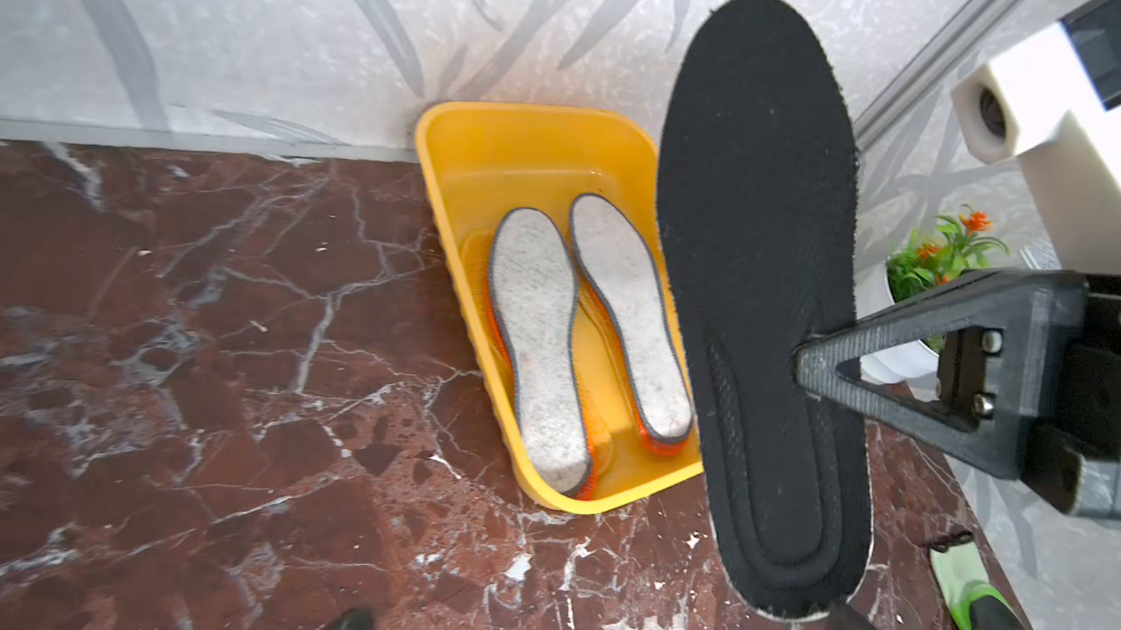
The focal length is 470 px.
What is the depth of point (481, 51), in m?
0.43
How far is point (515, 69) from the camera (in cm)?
45.7
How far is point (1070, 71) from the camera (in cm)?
14.4
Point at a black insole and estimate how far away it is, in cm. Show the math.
Pixel: (756, 178)
Edges: (677, 310), (853, 303)
Size in the image = sqrt((853 - 677)^2 + (310 - 303)^2) = 176 px
Real size: about 6.9 cm
Depth = focal length * real size / size in the image = 470 * 6.9 / 176 = 18.4 cm
